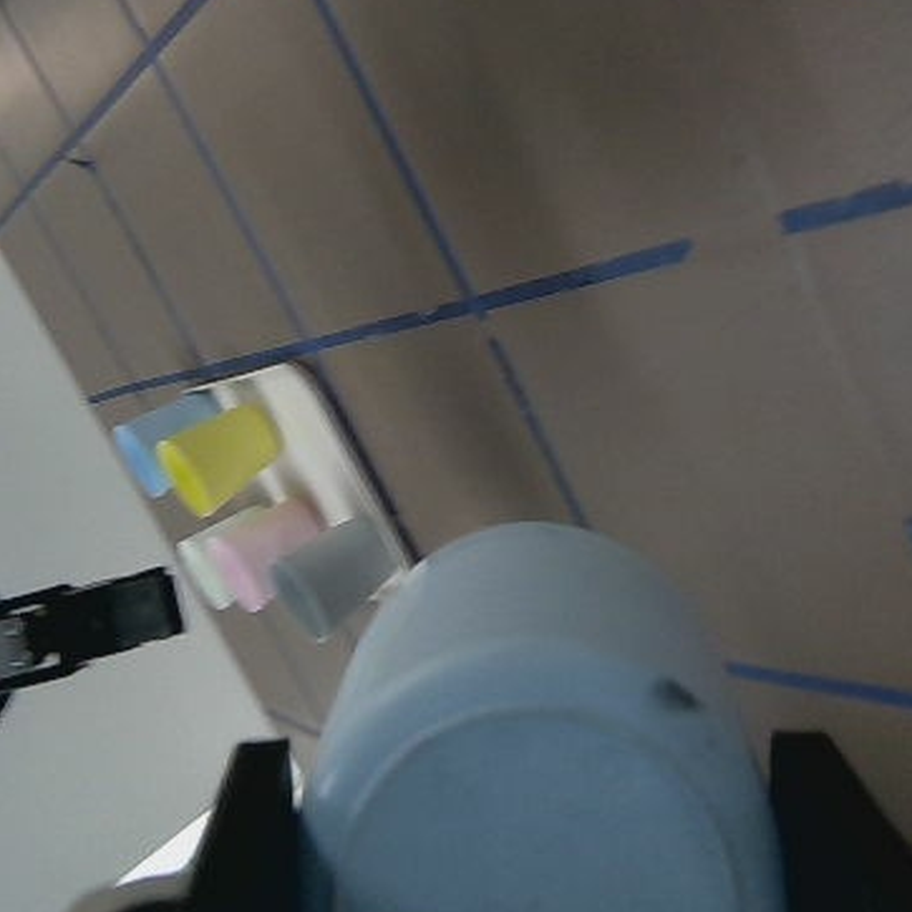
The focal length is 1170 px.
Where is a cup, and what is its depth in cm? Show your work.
Location: (328, 578)
Edge pixels: (291, 609), (377, 528)
Size in pixels = sqrt((377 - 291)^2 + (609 - 528)^2) = 118 px
True size ≈ 9.4 cm
Depth = focal length * true size / size in pixels = 1170 * 9.4 / 118 = 93.2 cm
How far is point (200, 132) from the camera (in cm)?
83.7
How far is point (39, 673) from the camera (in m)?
0.405
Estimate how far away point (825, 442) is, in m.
0.511
